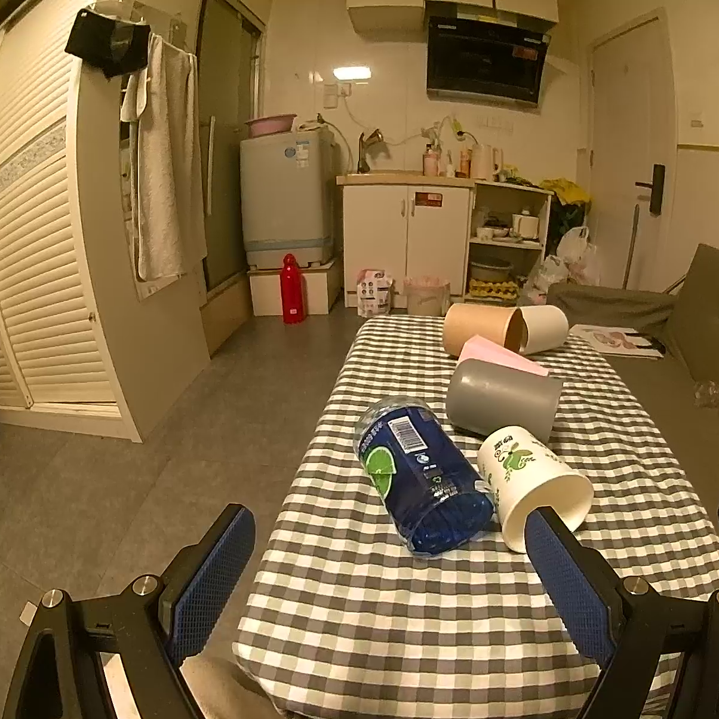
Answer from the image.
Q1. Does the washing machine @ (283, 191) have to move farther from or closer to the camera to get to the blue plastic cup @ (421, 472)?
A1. closer

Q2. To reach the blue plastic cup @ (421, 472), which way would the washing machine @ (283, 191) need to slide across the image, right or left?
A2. right

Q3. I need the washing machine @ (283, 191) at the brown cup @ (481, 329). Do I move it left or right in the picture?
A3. right

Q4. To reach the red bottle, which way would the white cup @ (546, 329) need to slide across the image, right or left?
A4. left

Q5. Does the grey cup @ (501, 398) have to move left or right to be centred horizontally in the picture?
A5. left

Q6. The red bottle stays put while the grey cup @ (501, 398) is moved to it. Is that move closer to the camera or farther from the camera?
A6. farther

